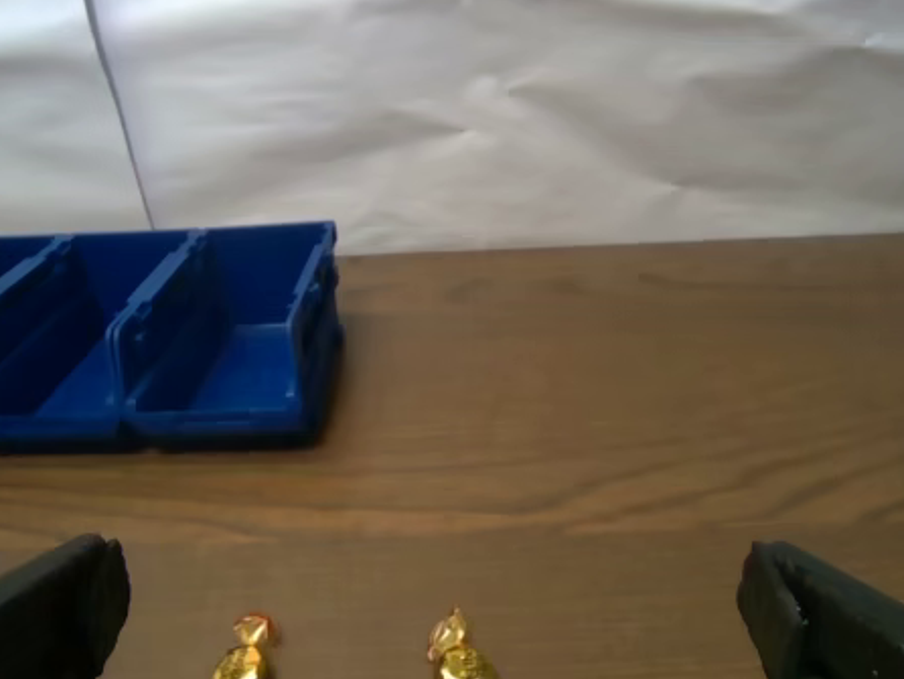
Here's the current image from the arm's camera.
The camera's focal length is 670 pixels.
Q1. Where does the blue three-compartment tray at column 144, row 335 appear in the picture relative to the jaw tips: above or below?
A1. above

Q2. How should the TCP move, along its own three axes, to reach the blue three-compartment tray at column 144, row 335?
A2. 16.7 cm to the left, then 9.7 cm down, then 24.5 cm forward

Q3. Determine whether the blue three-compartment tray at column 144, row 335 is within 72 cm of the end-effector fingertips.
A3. yes

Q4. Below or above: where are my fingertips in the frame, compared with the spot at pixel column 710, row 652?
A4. above

